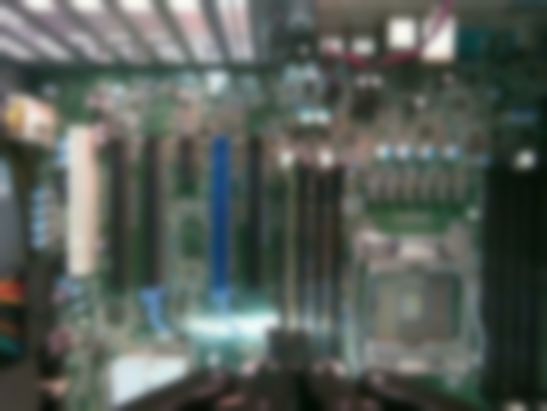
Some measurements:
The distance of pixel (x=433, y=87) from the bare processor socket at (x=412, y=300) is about 132 mm.
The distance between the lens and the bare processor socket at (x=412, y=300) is 206 mm.
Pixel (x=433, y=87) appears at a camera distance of 206 mm.
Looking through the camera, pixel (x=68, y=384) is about 209 mm away.
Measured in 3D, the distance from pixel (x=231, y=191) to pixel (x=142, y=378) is 124 mm.
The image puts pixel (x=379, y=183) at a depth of 204 mm.
